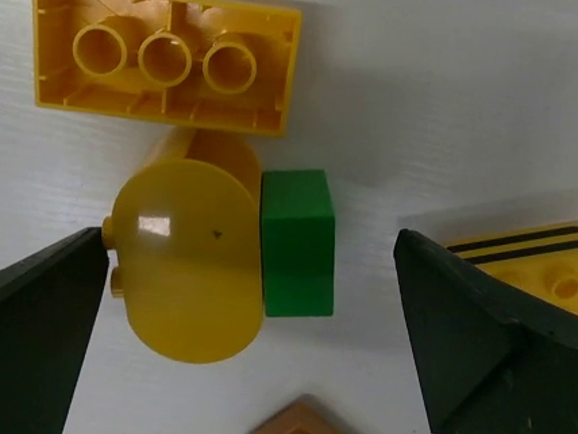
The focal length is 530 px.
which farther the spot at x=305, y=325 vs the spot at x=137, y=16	the spot at x=305, y=325
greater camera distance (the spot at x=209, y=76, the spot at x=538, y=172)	the spot at x=538, y=172
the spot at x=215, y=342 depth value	0.15 meters
